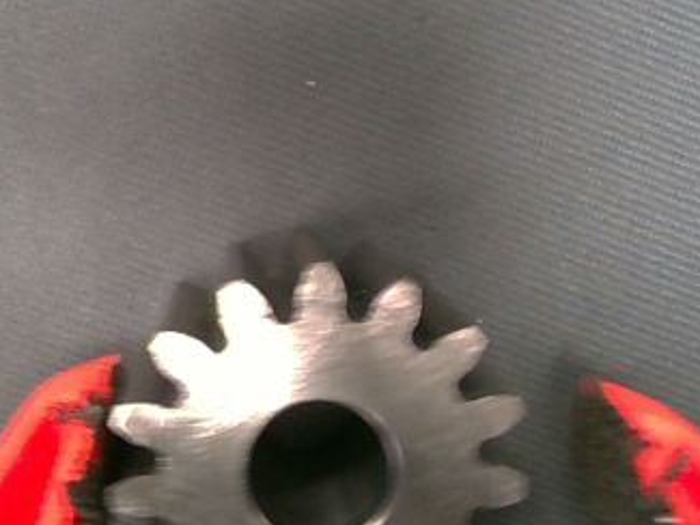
For the log: distance between the surface at (x=266, y=330) and the surface at (x=679, y=379), in centimetres?
Answer:
6.1
Report the depth value at the surface at (x=225, y=199). [centimetres]
Answer:
10.1
Tell me the distance from the camera to the surface at (x=464, y=517). [centimetres]
Answer:
8.6
Checking: how far is the surface at (x=651, y=429) from my camera right now, in centimetres?
Answer:
8.4
Does the gap between the lens and the surface at (x=679, y=379) exceed 30 cm?
Answer:
No.
Next, the distance between the surface at (x=225, y=199) and the surface at (x=651, y=429). [centimetres]
Answer:
5.3
